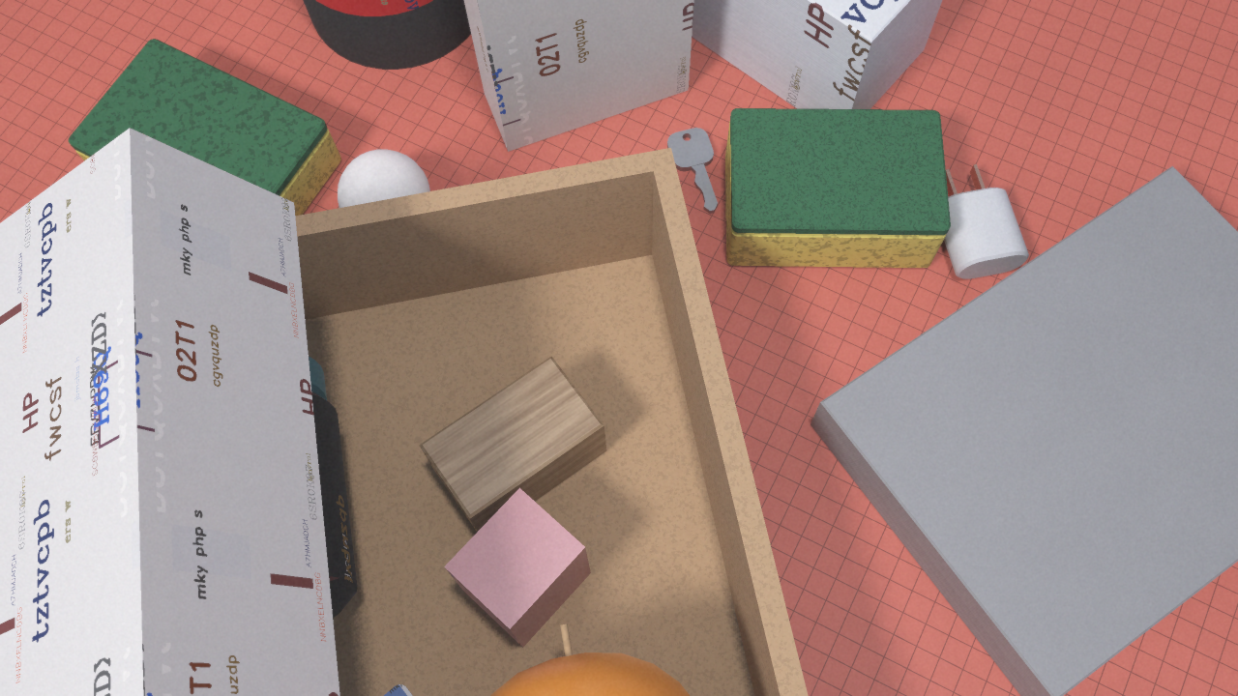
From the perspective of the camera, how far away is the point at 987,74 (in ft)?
1.792

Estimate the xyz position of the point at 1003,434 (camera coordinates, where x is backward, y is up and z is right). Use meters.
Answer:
(-0.449, -0.034, 0.149)

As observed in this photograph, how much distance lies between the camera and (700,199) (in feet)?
1.720

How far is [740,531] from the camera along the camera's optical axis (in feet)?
1.286

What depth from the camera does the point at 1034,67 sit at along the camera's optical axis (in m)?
0.547

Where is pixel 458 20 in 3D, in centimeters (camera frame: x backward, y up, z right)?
(-54.4, 15.3, -7.5)

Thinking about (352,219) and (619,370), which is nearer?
(352,219)

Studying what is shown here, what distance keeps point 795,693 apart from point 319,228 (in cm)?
23.9

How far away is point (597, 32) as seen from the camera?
0.479 metres

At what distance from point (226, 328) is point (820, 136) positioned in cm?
26.7

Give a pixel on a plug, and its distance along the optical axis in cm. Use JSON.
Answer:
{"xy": [983, 231], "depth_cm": 49.4}

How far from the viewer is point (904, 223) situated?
0.475 metres

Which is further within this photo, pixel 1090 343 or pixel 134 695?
pixel 1090 343

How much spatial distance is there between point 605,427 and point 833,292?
4.60 inches

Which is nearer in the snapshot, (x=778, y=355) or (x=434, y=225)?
(x=434, y=225)

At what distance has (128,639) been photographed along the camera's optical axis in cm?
27.4

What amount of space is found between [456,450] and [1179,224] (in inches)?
12.21

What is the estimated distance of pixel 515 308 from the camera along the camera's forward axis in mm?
503
